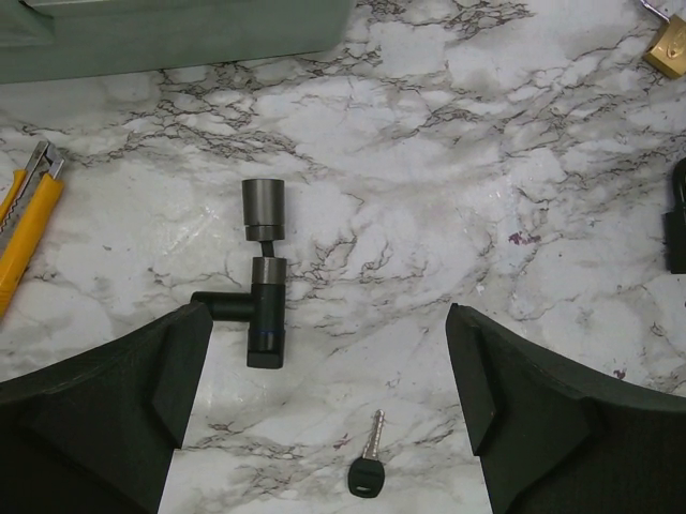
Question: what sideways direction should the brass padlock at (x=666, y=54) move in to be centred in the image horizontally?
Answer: Left.

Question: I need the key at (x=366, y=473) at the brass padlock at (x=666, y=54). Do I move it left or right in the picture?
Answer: Right.

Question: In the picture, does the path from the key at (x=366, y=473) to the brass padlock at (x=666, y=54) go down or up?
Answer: Up.

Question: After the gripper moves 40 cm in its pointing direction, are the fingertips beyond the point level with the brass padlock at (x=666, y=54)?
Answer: Yes.

